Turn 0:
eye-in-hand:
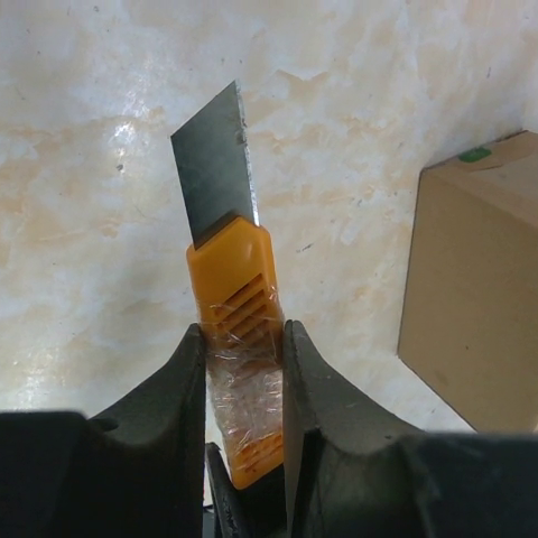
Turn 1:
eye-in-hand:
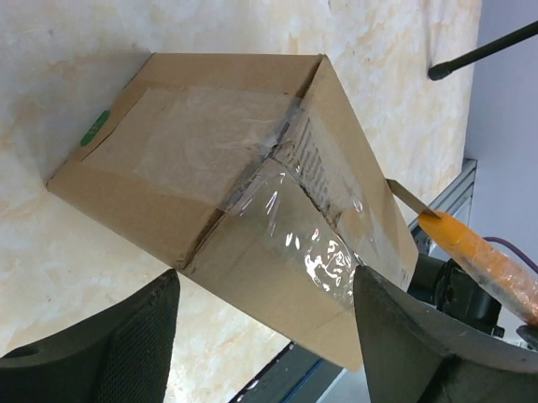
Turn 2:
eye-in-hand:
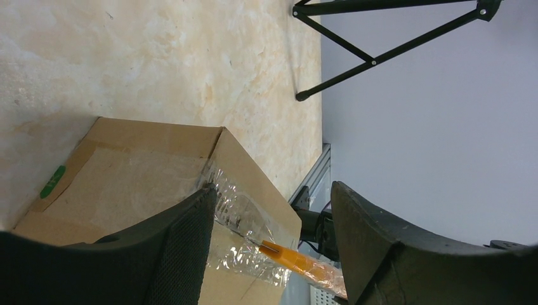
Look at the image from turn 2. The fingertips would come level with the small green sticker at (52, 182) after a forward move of 2 cm.
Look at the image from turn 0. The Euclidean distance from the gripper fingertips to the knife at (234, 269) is 3 cm.
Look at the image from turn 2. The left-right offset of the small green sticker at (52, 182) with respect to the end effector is 15 cm to the left.
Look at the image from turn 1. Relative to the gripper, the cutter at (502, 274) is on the right.
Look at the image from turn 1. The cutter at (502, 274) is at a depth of 20 cm.
